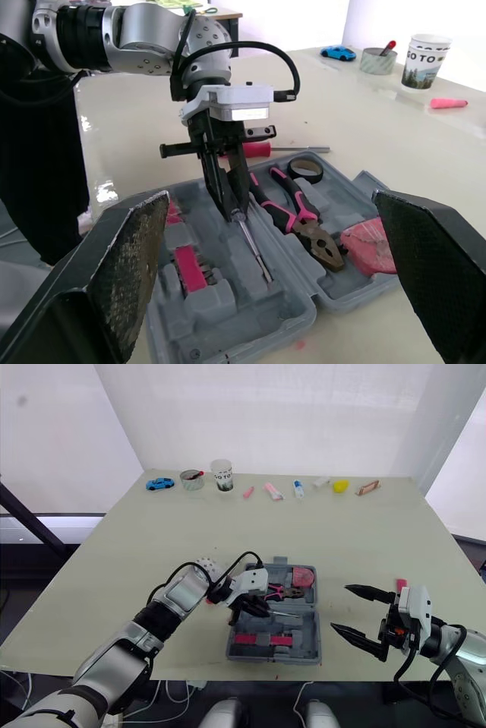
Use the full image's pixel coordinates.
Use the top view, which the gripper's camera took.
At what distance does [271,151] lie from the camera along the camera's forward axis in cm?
41.5

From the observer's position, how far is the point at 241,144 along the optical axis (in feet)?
0.96

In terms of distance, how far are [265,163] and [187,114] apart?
120 millimetres

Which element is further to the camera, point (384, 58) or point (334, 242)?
point (384, 58)

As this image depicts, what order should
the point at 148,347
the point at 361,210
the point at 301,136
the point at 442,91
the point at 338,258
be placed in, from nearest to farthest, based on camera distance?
1. the point at 148,347
2. the point at 338,258
3. the point at 361,210
4. the point at 301,136
5. the point at 442,91

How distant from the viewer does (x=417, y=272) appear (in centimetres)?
7.6

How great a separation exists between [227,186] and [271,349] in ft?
0.47

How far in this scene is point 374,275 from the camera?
0.811ft

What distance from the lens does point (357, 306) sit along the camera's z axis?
0.23 metres

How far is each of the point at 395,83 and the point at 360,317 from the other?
23.15 inches

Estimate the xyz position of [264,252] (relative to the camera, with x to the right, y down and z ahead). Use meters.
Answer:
(0.019, 0.062, 0.265)

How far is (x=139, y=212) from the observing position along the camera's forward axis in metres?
0.08

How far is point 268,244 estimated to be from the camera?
26.7 centimetres

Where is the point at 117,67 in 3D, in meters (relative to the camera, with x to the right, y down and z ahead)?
(-0.126, -0.114, 0.294)

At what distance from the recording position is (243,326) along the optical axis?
0.735ft

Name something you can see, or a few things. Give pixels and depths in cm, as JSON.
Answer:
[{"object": "tape roll", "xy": [307, 168], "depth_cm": 36.0}]

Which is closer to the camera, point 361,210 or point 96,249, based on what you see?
point 96,249

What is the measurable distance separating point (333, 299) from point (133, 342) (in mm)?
195
